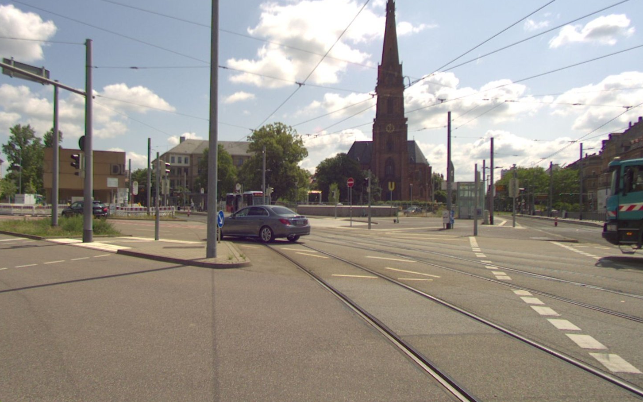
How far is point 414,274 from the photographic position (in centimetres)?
957

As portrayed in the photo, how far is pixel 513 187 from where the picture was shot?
118ft

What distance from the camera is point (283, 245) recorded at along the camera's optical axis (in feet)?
52.6

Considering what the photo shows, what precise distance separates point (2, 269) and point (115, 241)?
25.5 feet

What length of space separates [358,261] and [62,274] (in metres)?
7.01

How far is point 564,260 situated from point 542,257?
738 mm

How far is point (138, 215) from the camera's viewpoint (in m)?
38.3

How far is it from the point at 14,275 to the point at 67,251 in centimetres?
445

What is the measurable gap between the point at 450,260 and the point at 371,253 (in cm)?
261

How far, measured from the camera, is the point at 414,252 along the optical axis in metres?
14.5

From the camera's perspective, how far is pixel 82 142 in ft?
50.3

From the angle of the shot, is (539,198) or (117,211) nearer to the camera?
(117,211)

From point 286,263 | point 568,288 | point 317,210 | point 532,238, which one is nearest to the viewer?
point 568,288

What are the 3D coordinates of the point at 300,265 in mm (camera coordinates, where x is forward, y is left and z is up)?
(10675, 521, -1509)

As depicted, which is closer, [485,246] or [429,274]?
[429,274]

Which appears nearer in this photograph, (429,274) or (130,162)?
(429,274)

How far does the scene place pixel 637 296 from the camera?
774 cm

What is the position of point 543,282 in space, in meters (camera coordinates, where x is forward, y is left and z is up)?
(8.78, -4.15, -1.50)

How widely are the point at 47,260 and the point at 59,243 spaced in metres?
4.60

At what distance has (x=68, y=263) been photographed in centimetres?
1058

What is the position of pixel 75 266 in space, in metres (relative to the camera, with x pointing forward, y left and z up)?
(10.28, 6.01, -1.56)

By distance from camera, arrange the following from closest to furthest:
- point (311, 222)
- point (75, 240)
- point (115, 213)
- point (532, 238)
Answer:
point (311, 222)
point (75, 240)
point (532, 238)
point (115, 213)

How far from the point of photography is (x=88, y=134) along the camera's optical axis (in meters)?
15.3
